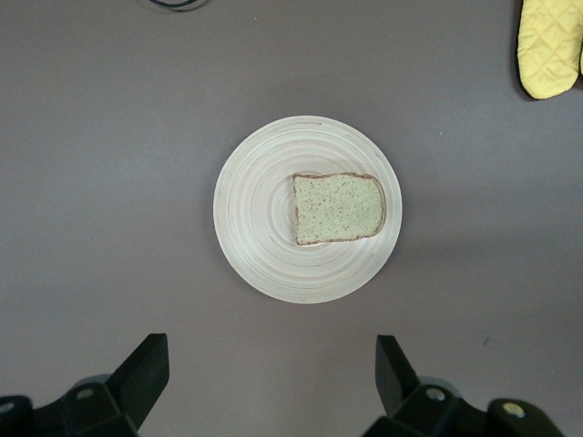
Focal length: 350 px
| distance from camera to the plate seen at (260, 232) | 59.5 cm |
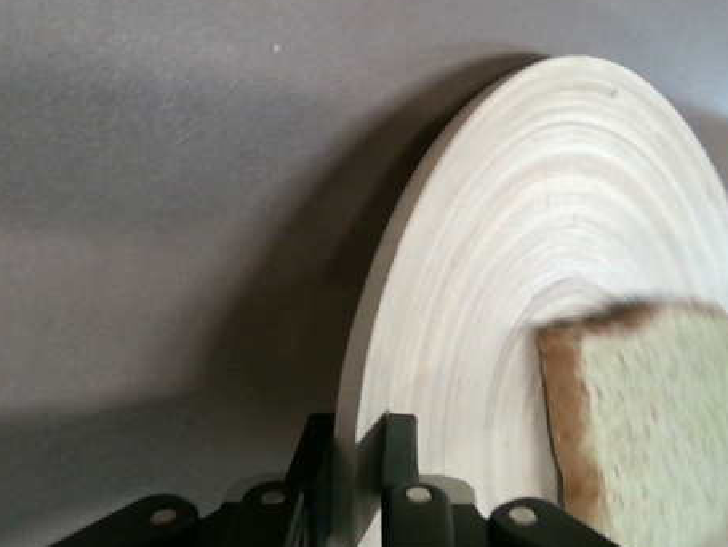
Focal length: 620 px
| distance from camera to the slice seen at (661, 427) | 27.6 cm |
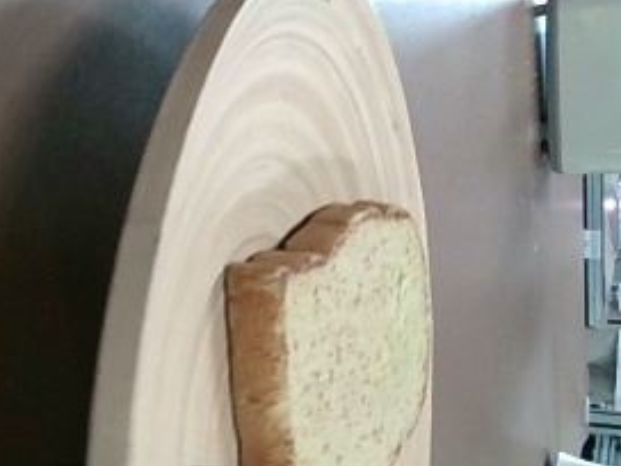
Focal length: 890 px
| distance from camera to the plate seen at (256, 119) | 25.4 cm |
